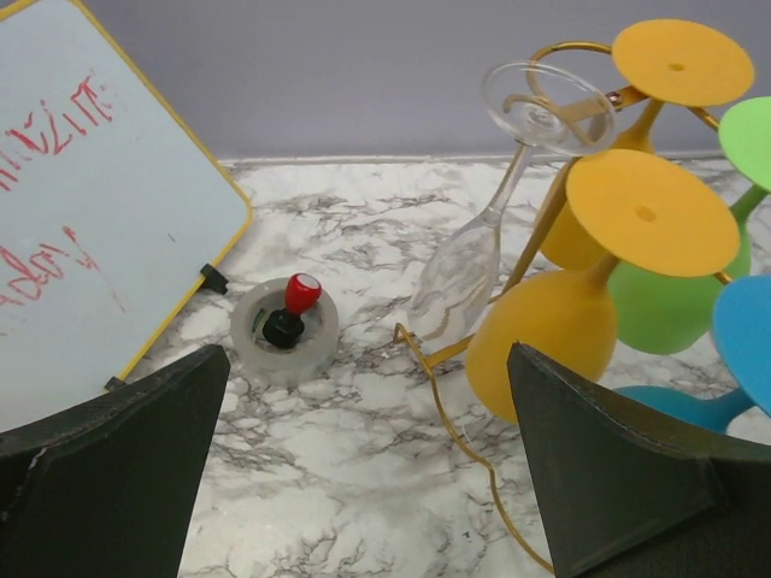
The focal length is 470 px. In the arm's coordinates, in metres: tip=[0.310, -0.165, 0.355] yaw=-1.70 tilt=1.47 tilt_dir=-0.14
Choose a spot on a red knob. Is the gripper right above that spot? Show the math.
Red knob: at (304, 288)
Where the gripper would land: (342, 523)
Gap right in the image ≈ -0.050 m
Gap up in the image ≈ 0.201 m
Image right, in the arm's axes = (cos(yaw), sin(yaw)) = (cos(-1.70), sin(-1.70)) = (-0.129, -0.992)
Image up, in the arm's axes = (-sin(yaw), cos(yaw)) = (0.992, -0.129)
Move = gap right × image right + gap up × image up = -0.050 × (-0.129, -0.992) + 0.201 × (0.992, -0.129) = (0.206, 0.024) m
Target = tip + move = (0.310, -0.165) + (0.206, 0.024) = (0.516, -0.141) m
Length of the move = √(0.206² + 0.024²) = 0.207 m
Lined up (within 0.02 m)? 0.207 ≥ 0.02, so no
